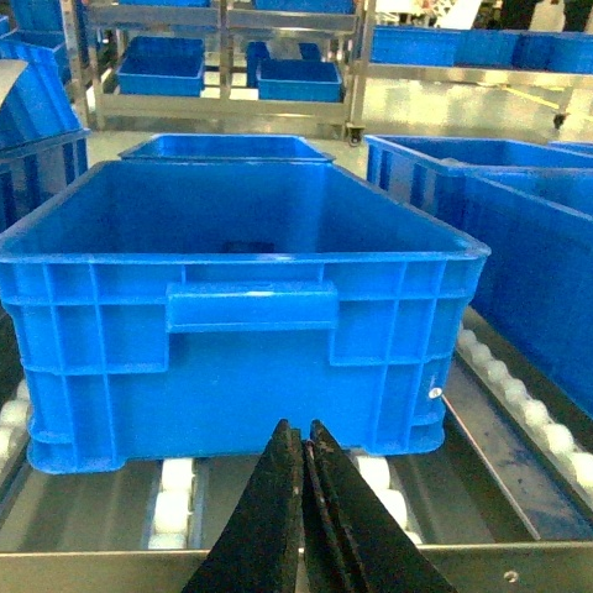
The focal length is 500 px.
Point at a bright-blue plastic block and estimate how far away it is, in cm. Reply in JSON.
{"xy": [192, 309], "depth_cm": 29.1}
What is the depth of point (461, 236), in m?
0.351
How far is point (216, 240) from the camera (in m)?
0.726
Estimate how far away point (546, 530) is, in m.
0.297
